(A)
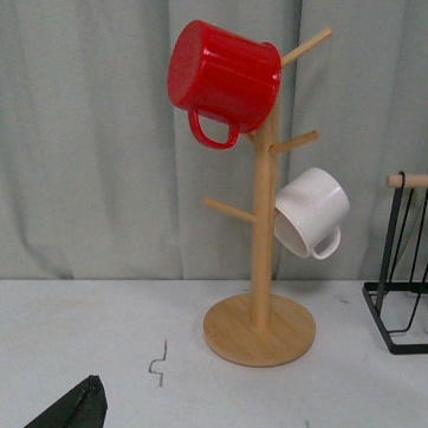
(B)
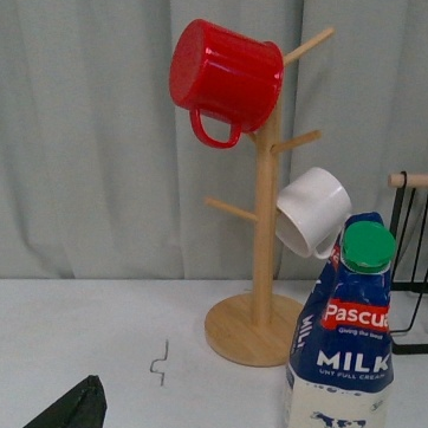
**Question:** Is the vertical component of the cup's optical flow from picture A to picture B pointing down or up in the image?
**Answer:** Up

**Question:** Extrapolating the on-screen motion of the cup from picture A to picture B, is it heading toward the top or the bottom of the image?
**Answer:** The top

